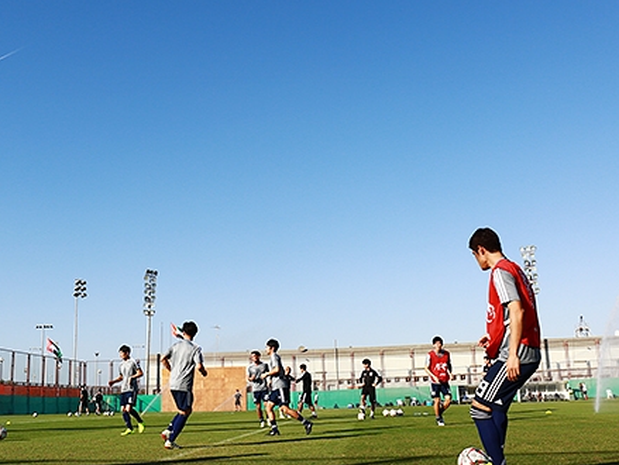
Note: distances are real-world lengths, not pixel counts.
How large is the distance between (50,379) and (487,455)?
4780cm

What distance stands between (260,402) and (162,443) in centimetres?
520

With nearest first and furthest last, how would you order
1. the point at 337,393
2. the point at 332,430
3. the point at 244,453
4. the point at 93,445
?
the point at 244,453, the point at 93,445, the point at 332,430, the point at 337,393

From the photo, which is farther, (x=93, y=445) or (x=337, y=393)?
(x=337, y=393)

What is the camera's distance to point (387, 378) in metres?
75.0

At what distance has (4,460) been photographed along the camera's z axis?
8.42 metres

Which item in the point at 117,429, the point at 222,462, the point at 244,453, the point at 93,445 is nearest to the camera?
the point at 222,462

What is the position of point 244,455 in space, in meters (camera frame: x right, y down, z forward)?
(-0.88, 3.04, 8.69)

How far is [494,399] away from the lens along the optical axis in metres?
5.54

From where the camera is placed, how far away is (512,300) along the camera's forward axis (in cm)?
539

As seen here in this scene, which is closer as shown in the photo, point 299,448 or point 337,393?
point 299,448

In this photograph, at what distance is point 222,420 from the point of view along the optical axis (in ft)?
73.7

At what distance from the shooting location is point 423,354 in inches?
3145

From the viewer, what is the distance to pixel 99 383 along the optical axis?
54.2 metres

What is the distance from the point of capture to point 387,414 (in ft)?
73.9

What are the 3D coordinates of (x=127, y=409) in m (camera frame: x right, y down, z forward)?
(-4.45, 4.34, 15.53)

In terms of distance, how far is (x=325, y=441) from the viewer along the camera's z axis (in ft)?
36.5

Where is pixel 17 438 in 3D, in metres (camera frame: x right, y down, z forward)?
(-6.21, 4.41, 13.38)

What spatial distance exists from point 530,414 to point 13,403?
3369 cm

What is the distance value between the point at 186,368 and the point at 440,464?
186 inches

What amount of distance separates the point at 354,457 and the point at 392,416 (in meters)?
14.1

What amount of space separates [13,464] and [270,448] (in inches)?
147

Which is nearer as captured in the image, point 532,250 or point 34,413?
point 34,413
